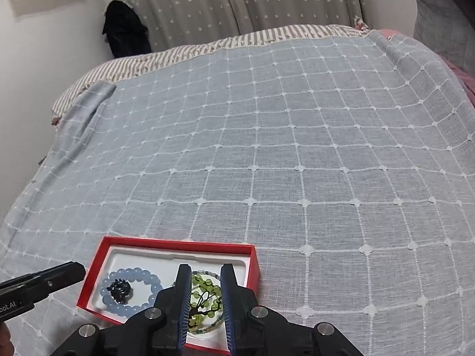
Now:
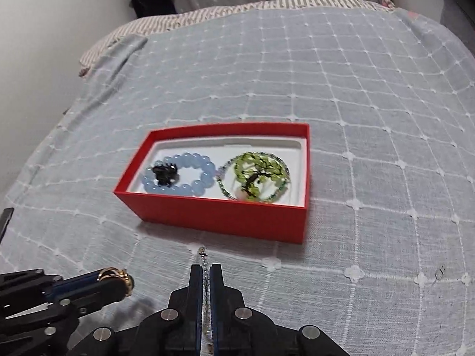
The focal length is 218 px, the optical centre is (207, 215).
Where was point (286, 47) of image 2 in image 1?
[253, 93]
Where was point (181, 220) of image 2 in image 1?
hidden
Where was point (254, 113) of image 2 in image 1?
[211, 196]
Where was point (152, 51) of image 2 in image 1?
[120, 100]
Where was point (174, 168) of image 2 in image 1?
[127, 286]
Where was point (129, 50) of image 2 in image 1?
[98, 99]
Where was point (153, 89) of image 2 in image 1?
[118, 150]
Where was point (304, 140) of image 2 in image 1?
[248, 258]
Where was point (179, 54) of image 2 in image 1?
[146, 105]
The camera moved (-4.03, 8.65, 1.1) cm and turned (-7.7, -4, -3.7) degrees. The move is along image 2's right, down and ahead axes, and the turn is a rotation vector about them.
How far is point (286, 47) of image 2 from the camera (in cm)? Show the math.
In image 1: (253, 93)
Lens distortion: too large to triangulate
Estimated depth ≈ 43.1 cm
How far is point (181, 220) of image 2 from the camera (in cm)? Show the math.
In image 1: hidden, so can't triangulate
Estimated depth ≈ 21.2 cm
